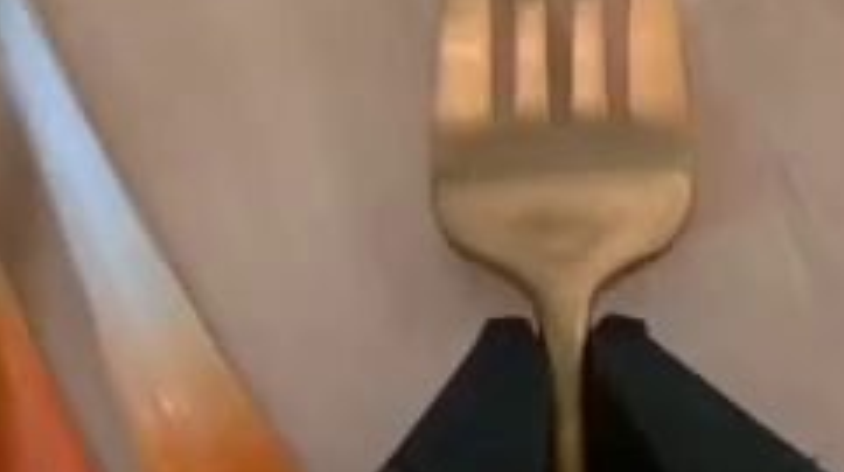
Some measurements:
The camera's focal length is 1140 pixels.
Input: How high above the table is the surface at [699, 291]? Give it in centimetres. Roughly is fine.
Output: about 0 cm
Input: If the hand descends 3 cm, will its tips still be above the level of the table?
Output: no
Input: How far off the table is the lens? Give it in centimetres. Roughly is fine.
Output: about 12 cm
